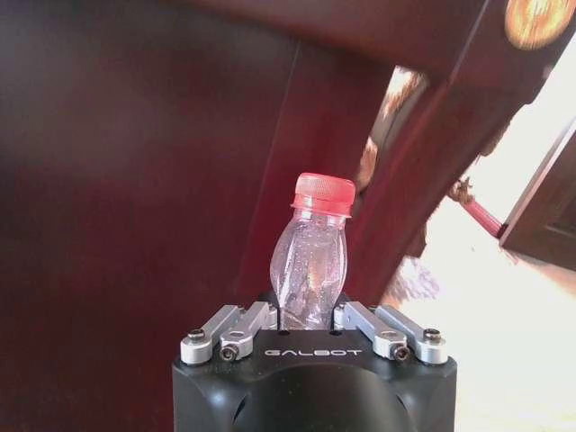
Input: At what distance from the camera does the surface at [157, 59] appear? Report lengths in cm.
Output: Approx. 67.9cm
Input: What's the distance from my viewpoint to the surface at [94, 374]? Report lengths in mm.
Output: Approx. 607mm
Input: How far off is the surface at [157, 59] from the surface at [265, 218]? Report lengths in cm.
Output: Approx. 39.2cm
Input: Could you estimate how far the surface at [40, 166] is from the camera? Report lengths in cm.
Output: Approx. 78.1cm
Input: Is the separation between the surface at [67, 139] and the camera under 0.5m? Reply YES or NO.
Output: NO
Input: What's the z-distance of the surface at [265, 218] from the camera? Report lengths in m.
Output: Approx. 0.811m
